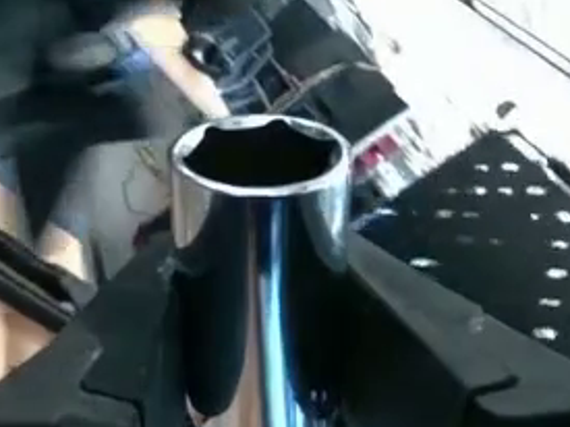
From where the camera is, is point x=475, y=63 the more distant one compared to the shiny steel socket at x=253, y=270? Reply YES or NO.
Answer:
YES
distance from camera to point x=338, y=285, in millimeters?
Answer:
roughly 91 mm
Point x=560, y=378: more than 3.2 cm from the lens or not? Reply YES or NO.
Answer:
YES
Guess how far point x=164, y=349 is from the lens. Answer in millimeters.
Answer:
roughly 75 mm
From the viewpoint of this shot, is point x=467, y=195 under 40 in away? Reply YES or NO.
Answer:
YES
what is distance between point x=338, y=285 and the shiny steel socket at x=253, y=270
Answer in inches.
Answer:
roughly 0.5 in
